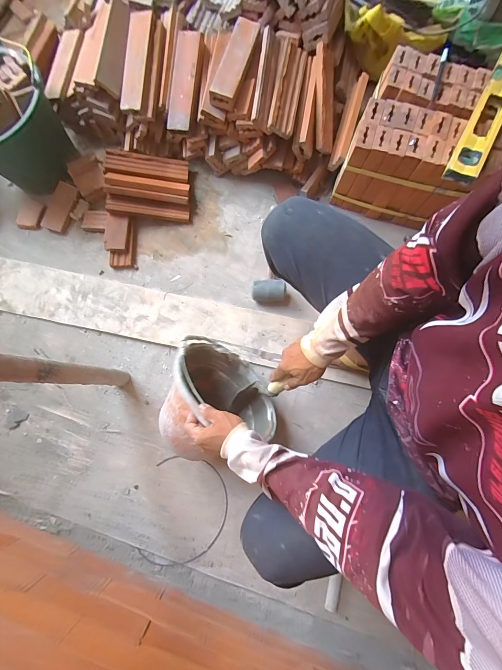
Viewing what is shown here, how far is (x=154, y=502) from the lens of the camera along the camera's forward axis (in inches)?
28.12

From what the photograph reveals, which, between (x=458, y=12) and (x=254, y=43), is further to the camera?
(x=458, y=12)

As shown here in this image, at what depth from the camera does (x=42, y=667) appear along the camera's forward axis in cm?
40.8

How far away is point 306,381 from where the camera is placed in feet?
1.726

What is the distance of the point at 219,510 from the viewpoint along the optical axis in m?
0.706

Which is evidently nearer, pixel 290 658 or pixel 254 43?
pixel 290 658

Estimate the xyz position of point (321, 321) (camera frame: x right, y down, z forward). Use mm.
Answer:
(127, -23, 542)

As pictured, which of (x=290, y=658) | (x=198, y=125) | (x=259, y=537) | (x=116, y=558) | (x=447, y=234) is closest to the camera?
(x=447, y=234)

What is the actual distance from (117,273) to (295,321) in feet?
1.744

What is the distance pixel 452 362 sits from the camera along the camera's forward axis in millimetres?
292

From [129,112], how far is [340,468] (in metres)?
0.986

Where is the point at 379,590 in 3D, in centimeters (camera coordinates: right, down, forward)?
(12.6, 25.2, 28.1)

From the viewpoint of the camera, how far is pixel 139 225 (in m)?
0.885

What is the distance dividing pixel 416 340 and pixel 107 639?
0.705 m

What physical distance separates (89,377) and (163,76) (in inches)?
31.60

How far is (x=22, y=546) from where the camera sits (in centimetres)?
62.1

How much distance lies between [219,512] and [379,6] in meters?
1.294

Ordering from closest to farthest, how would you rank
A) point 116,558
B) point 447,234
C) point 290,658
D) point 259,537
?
point 447,234 < point 259,537 < point 290,658 < point 116,558

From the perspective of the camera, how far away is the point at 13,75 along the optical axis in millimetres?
733

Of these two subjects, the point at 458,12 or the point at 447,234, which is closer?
the point at 447,234

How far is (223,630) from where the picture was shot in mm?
600

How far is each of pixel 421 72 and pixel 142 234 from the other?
81.2cm

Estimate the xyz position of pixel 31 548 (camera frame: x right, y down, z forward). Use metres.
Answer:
(-0.490, 0.478, 0.629)
